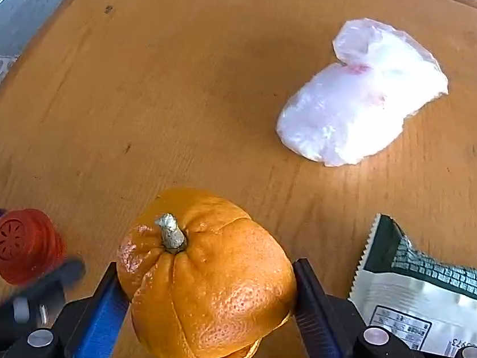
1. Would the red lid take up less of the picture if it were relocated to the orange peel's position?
No.
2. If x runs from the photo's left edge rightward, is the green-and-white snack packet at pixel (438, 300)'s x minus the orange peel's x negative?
No.
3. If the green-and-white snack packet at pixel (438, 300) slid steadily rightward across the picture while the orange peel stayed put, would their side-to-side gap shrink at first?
No.
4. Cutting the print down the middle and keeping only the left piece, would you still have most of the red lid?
Yes.
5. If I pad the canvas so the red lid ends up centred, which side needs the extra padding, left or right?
Left.
